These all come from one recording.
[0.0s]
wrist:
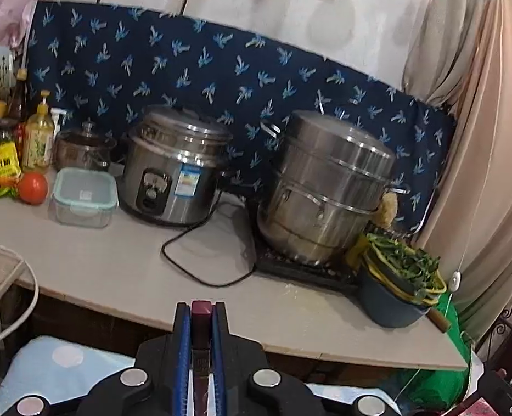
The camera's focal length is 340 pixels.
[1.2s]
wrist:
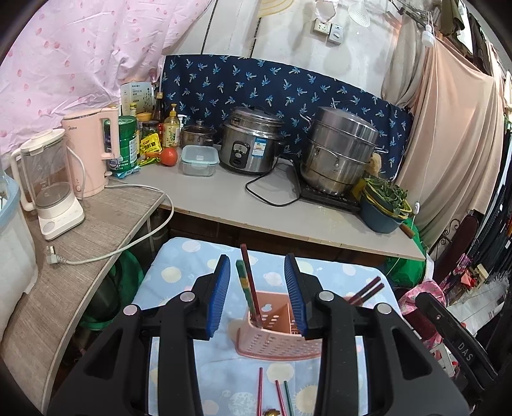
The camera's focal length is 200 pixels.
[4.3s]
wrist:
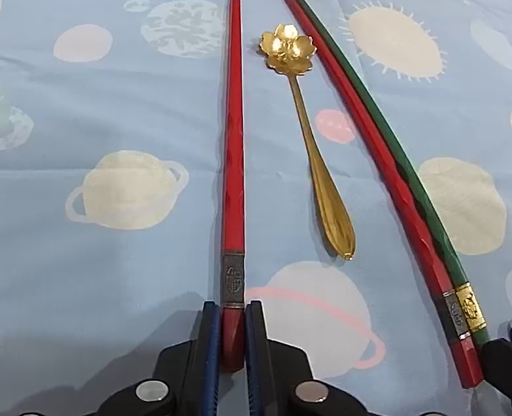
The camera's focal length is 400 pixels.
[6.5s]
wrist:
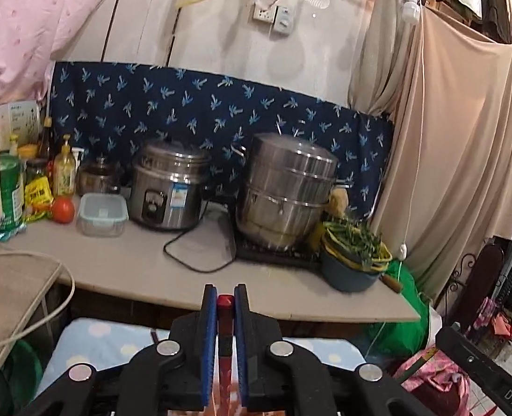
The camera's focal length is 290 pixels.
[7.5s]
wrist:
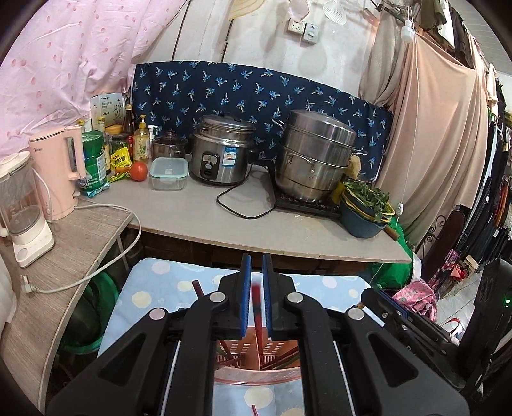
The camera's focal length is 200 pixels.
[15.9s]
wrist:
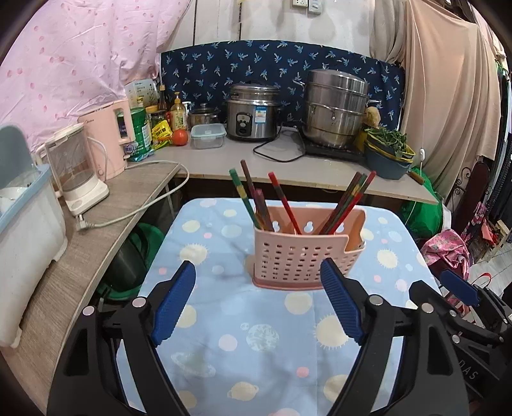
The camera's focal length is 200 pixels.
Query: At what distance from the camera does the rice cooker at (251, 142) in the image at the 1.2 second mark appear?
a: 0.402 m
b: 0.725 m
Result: b: 0.725 m
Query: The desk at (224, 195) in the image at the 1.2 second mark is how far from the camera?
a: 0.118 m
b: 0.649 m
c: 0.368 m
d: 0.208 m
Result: b: 0.649 m
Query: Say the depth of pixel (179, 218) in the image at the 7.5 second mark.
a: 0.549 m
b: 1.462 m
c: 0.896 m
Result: a: 0.549 m
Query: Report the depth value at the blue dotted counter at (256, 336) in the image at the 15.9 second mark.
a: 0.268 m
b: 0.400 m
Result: a: 0.268 m
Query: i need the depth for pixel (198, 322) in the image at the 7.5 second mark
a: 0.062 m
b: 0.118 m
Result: a: 0.062 m
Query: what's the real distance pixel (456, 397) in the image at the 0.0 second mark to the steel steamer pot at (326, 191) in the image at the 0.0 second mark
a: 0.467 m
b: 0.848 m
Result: b: 0.848 m
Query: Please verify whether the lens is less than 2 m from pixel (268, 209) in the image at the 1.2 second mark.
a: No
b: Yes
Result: b: Yes
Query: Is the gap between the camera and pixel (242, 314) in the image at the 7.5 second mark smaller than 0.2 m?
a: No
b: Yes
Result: b: Yes
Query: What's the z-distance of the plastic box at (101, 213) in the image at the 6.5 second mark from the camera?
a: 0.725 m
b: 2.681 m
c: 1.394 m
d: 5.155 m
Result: a: 0.725 m
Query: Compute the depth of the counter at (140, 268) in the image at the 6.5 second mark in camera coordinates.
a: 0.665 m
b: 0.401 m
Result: a: 0.665 m
